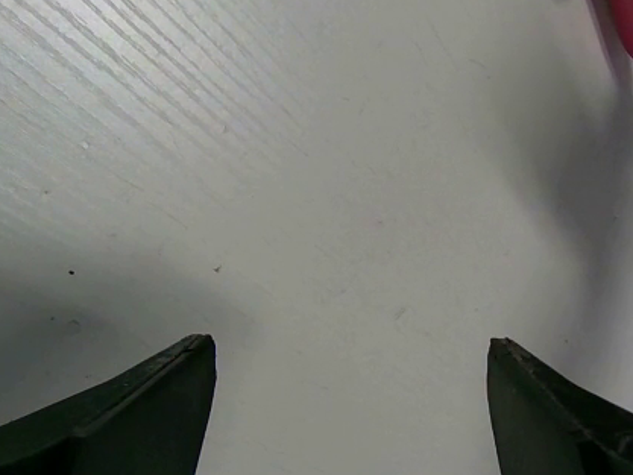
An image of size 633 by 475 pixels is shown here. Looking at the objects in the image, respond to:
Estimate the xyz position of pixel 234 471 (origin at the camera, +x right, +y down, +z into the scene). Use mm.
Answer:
(-34, 96, 242)

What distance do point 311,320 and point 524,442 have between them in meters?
0.145

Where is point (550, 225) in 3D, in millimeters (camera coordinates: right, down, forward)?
(133, -7, 330)

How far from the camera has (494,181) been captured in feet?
0.954

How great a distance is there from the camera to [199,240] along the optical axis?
0.208 metres

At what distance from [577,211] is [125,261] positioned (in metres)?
0.263

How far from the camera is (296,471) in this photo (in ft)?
0.864

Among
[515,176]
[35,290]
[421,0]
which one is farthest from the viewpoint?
[515,176]

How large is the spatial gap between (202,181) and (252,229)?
0.027 m

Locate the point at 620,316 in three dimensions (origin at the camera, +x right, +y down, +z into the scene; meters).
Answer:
(0.224, 0.058, 0.417)

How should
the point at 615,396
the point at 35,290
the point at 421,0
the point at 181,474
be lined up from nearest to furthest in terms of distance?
the point at 181,474 < the point at 35,290 < the point at 421,0 < the point at 615,396

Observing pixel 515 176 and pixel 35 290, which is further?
pixel 515 176

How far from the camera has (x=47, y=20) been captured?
0.166 meters

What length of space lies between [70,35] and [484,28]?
0.555ft

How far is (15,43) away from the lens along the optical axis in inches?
6.44

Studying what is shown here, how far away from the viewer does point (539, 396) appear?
98mm

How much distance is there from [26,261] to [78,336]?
0.095ft

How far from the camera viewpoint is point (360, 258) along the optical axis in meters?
0.252

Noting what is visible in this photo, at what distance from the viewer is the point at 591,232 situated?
0.359 meters

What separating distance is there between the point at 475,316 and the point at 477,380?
4.3 centimetres

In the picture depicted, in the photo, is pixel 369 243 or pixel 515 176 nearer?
pixel 369 243

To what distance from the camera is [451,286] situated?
29.3 cm

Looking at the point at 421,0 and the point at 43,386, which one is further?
the point at 421,0
